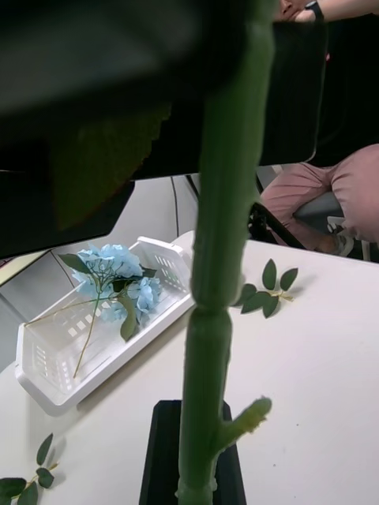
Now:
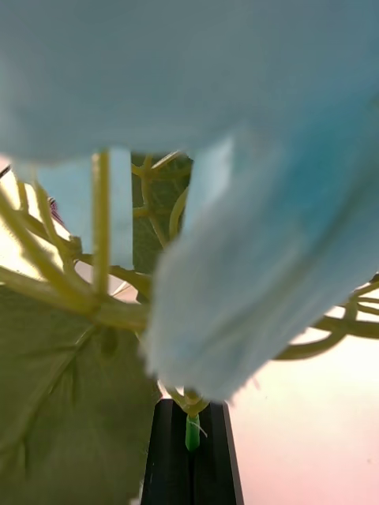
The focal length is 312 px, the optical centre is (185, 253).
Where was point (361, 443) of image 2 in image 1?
[268, 448]
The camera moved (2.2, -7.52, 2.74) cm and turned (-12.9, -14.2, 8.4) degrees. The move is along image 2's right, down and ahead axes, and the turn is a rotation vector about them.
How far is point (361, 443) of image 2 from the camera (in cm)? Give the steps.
Same point in image 1: (268, 448)
Lens distortion: small
Corrected for the turn = (268, 448) rotated by (12.9, 14.2, -8.4) degrees = (368, 357)
Shift in y = 357 − 443 = -86 px
Pixels from centre = 357 − 253 = 104 px
Depth = (focal length × move down − pixels from centre × move ahead) / shift = (312 × (-7.52) − 104 × 2.74) / (-86) = (-2346.24 − 284.96) / (-86) = -2631.2 / (-86) = 30.6 cm
